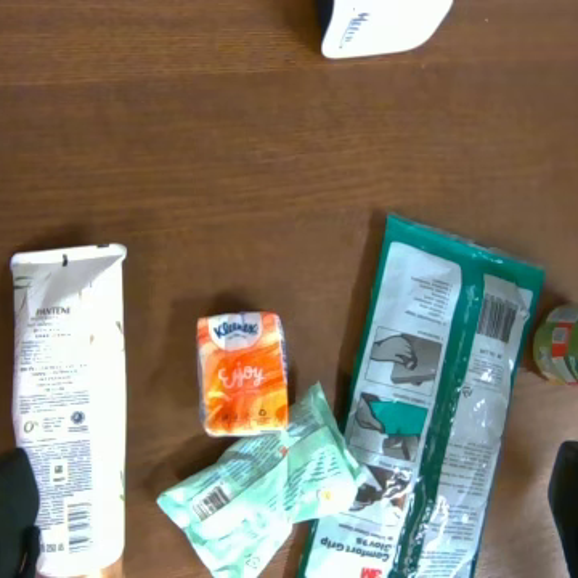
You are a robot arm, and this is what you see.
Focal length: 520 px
1. Setting something down next to the soft light green packet near column 283, row 480 but not between the soft light green packet near column 283, row 480 and the white tube, which side of the soft light green packet near column 283, row 480 should it go, right or left?
Right
2. Suppose the image is mirrored so that its top and bottom trade places. Is the white tube then on the right or left side?
Left
3. Using top-left origin pixel coordinates, which of the white tube or the soft light green packet near column 283, row 480 has the maximum vertical coordinate?
The soft light green packet
